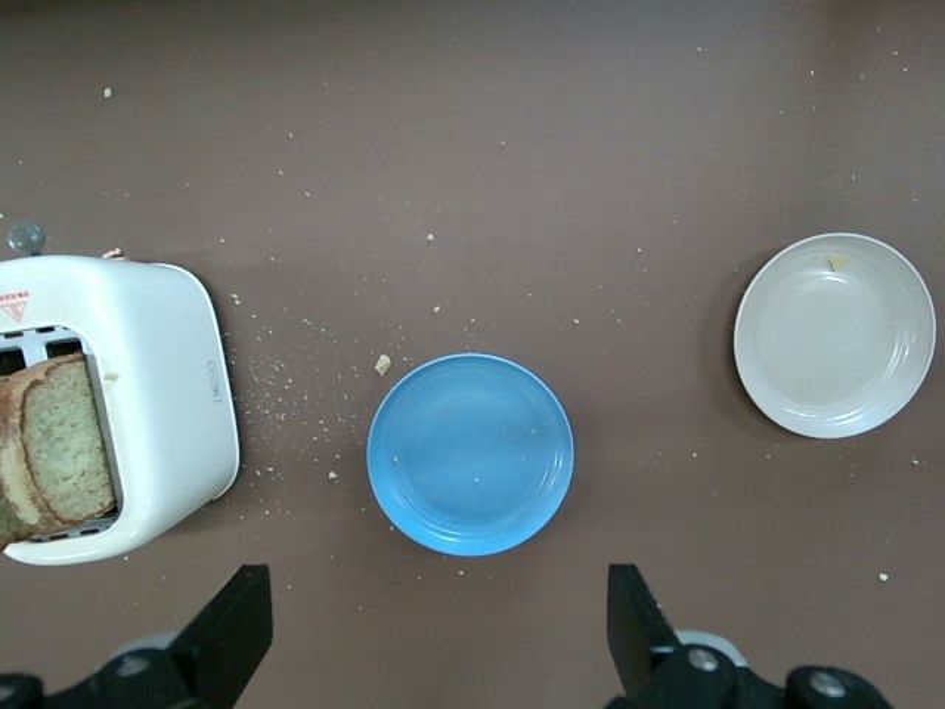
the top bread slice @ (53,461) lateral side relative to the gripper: left
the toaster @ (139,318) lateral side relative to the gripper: left
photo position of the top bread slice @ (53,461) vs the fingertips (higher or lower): higher
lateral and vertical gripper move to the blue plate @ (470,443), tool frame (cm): 0.2 right, 5.4 down
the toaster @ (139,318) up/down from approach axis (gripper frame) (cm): 7.1 up
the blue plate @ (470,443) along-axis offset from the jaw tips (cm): 39.5
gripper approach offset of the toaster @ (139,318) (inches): 10.2
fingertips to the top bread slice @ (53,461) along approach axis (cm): 19.0
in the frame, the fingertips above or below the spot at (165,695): above
